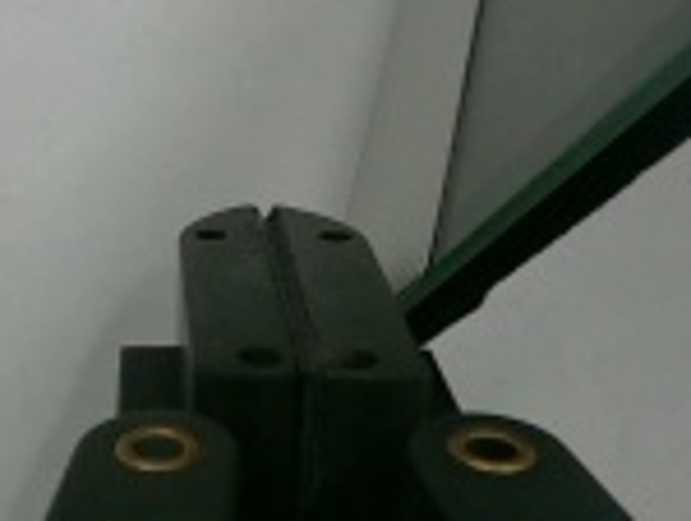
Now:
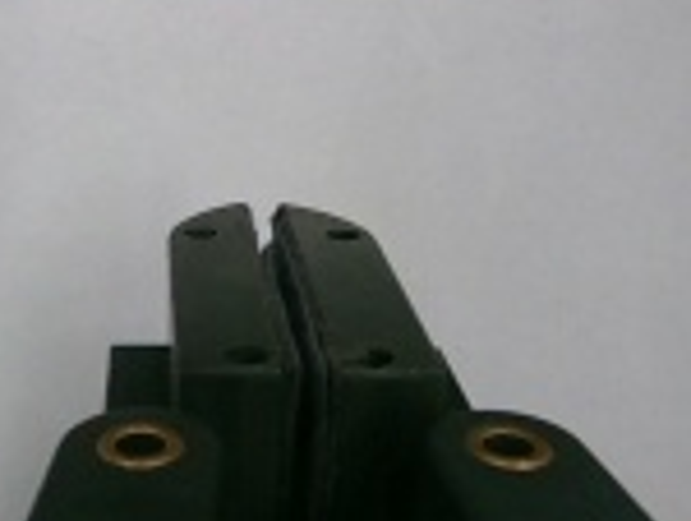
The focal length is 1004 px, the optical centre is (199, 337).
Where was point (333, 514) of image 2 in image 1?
on the gripper
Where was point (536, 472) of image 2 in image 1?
on the gripper
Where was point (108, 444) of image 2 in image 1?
on the gripper
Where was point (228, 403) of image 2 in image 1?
on the gripper
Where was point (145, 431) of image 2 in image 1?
on the gripper
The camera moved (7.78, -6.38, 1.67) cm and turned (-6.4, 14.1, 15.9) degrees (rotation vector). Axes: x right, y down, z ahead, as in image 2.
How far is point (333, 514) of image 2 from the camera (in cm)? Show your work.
Same point in image 1: it moves with the camera, so can't triangulate
Depth ≈ 7.3 cm
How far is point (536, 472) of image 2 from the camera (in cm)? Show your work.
Same point in image 1: it moves with the camera, so can't triangulate
Depth ≈ 6.3 cm
